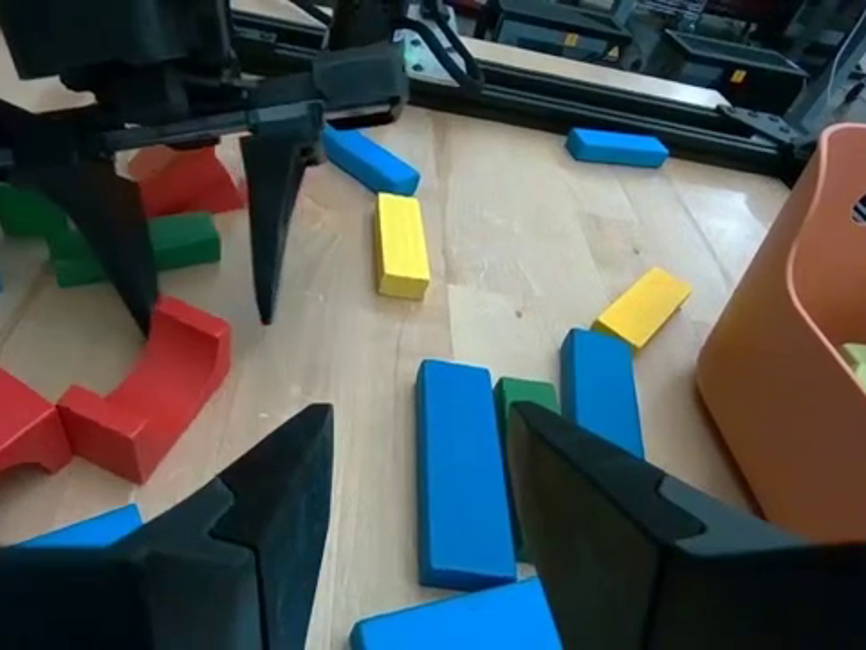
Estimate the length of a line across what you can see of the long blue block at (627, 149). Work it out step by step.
True span ~ 7.8 cm
Opposite edges: (567, 143), (667, 153)
Span in the image = sqrt((667 - 567)**2 + (153 - 143)**2) = 100 px
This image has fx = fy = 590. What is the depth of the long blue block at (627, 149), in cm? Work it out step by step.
Distance = focal length * true span / span in the image = 590 * 7.8 / 100 = 46.0 cm
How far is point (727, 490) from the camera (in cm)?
24.5
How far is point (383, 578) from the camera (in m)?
0.193
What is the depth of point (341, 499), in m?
0.211
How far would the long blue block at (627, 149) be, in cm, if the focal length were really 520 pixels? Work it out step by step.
Distance = focal length * true span / span in the image = 520 * 7.8 / 100 = 40.6 cm
